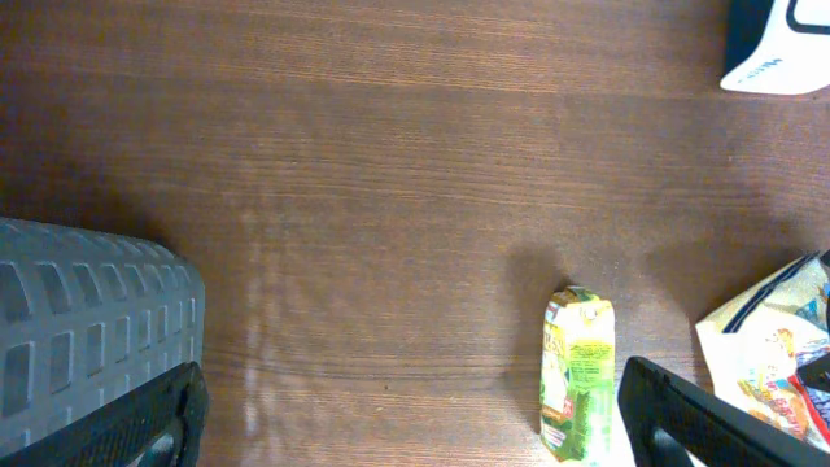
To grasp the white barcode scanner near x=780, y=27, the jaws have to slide right.
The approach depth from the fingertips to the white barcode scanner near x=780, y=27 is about 11.4 in.
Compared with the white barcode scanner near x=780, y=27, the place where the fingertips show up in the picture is lower.
